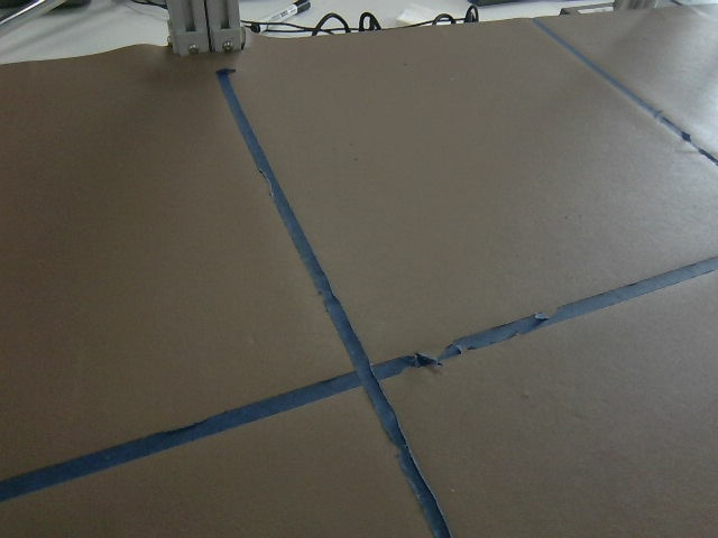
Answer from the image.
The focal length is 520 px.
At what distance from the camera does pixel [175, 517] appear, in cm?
23.4

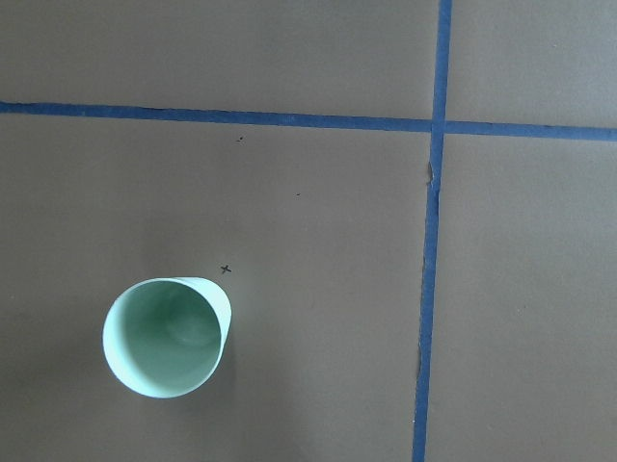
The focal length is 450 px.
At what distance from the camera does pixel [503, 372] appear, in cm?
36.1

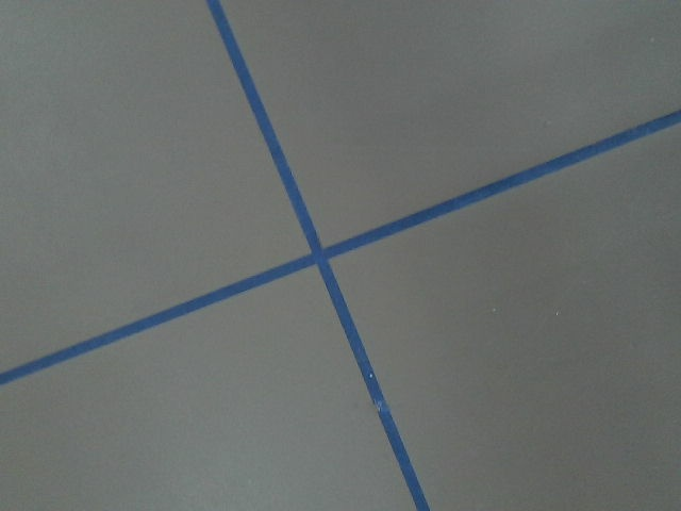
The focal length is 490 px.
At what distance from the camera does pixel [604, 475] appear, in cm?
40.6

